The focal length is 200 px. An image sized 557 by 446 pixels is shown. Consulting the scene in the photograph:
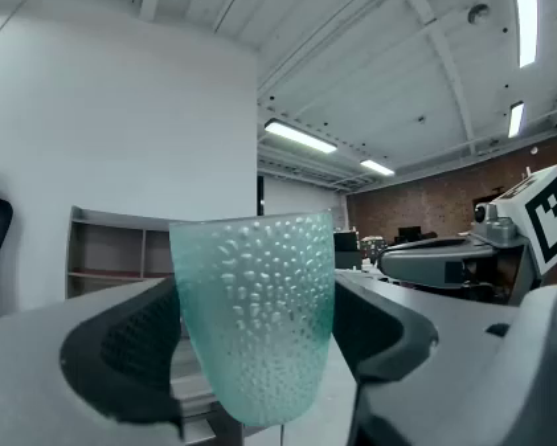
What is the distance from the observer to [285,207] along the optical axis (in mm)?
4455

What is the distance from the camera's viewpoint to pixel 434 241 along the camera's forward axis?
0.21m

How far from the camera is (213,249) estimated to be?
0.07 meters

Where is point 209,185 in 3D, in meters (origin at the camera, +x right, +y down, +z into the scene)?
(-0.380, -0.198, 1.046)

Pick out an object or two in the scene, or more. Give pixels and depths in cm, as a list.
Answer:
- cup [258, 314]: 7.5 cm

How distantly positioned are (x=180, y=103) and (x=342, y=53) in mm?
1558

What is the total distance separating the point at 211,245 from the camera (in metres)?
0.07

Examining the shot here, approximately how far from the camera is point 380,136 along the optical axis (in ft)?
9.92

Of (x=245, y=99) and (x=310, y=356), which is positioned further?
(x=245, y=99)

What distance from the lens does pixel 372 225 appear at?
514.7cm

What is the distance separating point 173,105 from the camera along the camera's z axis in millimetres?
908

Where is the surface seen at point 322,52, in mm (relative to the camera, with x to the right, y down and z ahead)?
(450, -1529, 1407)

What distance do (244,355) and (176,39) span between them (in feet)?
5.46

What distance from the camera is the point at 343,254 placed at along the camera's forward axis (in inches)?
110.35

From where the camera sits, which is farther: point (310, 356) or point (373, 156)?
point (373, 156)

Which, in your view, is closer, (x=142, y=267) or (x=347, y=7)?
(x=142, y=267)

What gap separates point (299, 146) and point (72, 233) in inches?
130.36

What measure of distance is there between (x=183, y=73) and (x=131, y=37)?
1.430 feet
